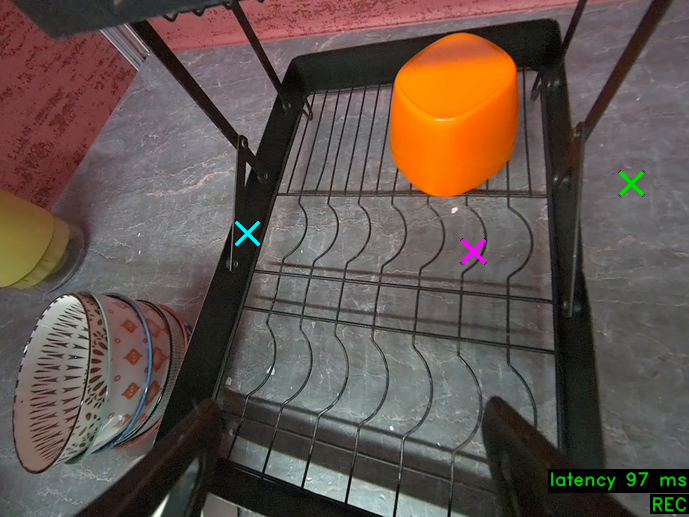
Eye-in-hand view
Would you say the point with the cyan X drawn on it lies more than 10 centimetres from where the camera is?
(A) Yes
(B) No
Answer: A
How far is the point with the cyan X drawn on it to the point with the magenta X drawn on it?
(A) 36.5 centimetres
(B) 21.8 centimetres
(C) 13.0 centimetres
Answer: B
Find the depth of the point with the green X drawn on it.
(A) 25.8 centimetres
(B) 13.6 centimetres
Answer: A
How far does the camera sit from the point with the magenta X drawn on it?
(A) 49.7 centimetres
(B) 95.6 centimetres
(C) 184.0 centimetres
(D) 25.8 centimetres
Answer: D
